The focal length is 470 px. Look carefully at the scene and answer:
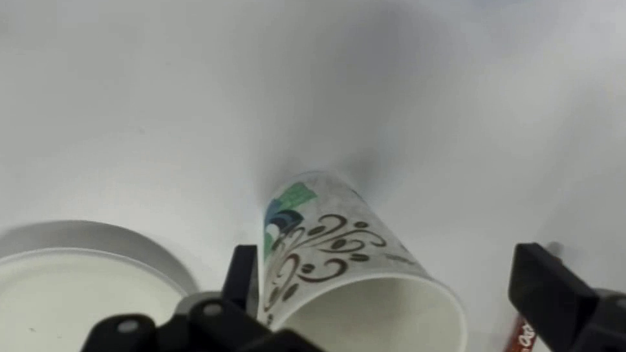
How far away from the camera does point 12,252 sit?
0.264 meters

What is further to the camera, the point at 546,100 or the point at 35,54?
the point at 546,100

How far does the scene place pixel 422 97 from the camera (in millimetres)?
272

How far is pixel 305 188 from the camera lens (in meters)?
0.251

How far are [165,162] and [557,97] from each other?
231 millimetres

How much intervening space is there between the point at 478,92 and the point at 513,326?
203 millimetres

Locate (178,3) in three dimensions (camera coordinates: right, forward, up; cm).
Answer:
(-6.4, 22.7, 8.2)

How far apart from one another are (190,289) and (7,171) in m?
0.123

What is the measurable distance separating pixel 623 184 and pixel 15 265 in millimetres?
386

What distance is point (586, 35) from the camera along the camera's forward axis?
27.4 centimetres

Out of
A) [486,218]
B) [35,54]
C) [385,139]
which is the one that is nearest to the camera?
[35,54]

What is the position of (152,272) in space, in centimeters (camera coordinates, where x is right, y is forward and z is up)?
(-9.6, 27.9, -5.8)

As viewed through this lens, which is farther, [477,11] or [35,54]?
[477,11]

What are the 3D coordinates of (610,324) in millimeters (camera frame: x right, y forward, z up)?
(67, 107, -33)

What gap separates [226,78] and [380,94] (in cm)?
8.5

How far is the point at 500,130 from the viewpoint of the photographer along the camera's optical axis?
0.959 feet

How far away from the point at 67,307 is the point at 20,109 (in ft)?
0.423

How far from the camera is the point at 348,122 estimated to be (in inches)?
10.66

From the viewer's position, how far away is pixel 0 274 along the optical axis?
25.6cm

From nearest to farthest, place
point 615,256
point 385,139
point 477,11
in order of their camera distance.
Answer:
1. point 477,11
2. point 385,139
3. point 615,256

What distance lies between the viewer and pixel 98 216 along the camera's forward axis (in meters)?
0.268

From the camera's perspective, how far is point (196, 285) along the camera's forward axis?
30.3 cm

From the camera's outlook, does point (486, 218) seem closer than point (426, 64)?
No
